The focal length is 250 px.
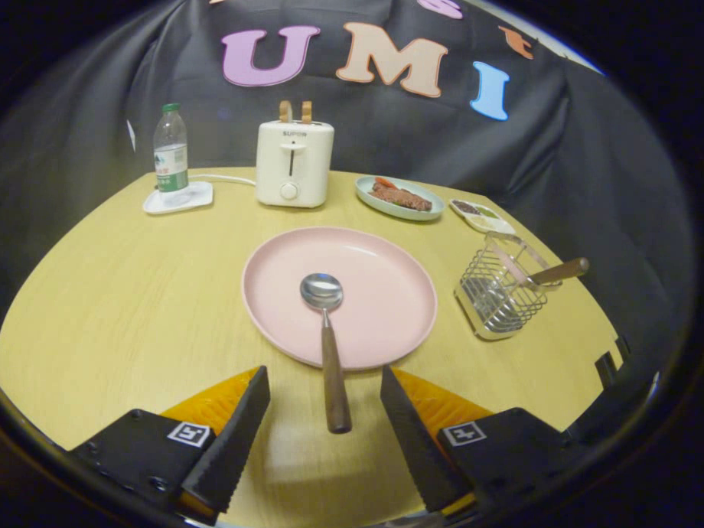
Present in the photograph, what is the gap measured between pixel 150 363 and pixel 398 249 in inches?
12.27

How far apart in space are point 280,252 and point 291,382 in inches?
6.94

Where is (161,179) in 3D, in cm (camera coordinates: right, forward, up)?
(-32.7, 32.1, 17.7)

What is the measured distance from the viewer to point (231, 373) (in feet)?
0.554

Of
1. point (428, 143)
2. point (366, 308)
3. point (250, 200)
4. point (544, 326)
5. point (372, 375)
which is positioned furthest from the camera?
point (428, 143)

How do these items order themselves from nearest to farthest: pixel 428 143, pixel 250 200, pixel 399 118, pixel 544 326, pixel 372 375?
pixel 372 375
pixel 544 326
pixel 250 200
pixel 399 118
pixel 428 143

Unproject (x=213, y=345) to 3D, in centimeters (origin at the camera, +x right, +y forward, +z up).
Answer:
(-12.2, 18.6, -8.2)

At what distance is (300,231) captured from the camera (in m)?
0.312

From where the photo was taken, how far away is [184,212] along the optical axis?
0.355 metres

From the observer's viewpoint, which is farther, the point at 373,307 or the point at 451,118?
the point at 451,118

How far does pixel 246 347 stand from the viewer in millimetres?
194

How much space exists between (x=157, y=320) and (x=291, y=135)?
1.096ft

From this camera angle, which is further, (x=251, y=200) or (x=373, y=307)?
(x=251, y=200)

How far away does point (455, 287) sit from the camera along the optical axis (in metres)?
0.306

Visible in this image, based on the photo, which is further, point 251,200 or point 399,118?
point 399,118

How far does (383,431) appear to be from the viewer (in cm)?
14.8

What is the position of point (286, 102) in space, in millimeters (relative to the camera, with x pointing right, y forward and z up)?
(-114, 366, 353)

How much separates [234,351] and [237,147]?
0.729m

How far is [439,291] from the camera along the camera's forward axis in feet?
1.019

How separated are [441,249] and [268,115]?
0.659m

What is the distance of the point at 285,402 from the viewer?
0.158m

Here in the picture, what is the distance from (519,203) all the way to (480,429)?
1121mm

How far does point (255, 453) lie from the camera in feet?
0.376
